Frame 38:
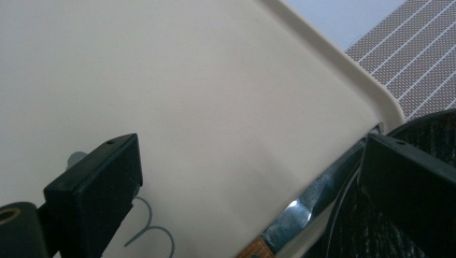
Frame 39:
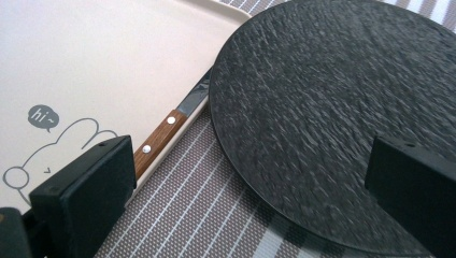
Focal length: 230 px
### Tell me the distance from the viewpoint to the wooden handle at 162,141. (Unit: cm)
16.8 centimeters

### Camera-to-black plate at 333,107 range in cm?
16.9 centimeters

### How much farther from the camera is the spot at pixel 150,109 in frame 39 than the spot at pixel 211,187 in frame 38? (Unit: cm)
5.0 centimeters

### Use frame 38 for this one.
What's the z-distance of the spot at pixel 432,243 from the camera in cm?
6.4 centimeters

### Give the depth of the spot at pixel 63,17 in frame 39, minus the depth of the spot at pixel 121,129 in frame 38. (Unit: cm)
9.6 centimeters

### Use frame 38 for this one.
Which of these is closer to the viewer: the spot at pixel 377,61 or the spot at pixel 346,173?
The spot at pixel 346,173

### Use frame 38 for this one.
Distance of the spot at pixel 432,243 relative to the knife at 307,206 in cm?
7.7 centimeters

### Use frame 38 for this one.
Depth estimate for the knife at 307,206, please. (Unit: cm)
13.8 centimeters

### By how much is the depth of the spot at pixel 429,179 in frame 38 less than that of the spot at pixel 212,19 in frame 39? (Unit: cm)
17.4 centimeters

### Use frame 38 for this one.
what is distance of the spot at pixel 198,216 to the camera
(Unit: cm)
13.8 centimeters

